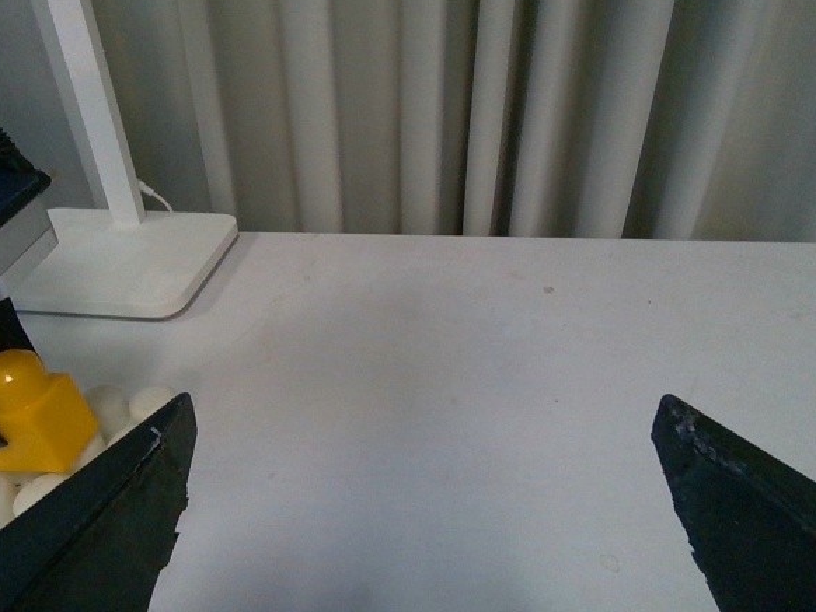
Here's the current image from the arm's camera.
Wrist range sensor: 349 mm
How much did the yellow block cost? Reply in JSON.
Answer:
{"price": null, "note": "can't tell from the photo"}
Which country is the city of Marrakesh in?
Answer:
Marrakesh is in Morocco.
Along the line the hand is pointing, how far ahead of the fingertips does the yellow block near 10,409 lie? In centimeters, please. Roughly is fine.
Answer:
10
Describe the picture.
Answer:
A mostly empty white table stands before a grey curtain, with a white stand, a yellow block and round white objects at the left, seen between two dark gripper fingers.
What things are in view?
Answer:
A white tabletop, a grey curtain, a white stand with a flat base, a yellow block, some round white objects, a partly visible grey and dark object, and two dark gripper fingers.
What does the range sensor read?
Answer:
The wrist range sensor reads 349 mm.
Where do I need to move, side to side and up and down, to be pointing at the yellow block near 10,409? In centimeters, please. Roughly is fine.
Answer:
left 16, then down 10
